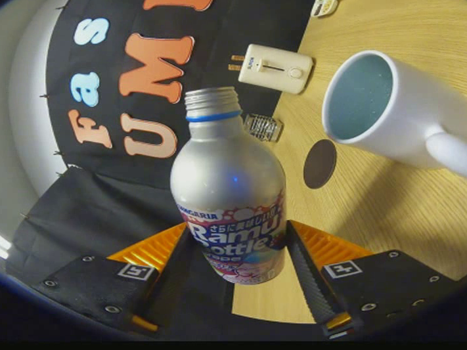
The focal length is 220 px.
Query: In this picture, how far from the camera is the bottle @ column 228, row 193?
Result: 10.0 cm
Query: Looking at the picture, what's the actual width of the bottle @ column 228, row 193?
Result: 6.2 cm
